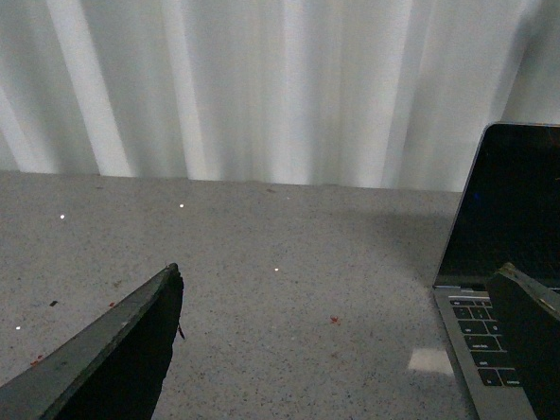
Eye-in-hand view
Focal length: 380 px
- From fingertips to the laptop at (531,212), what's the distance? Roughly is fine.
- 35 centimeters
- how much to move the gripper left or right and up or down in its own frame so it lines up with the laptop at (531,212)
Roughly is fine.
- right by 22 centimeters, down by 13 centimeters
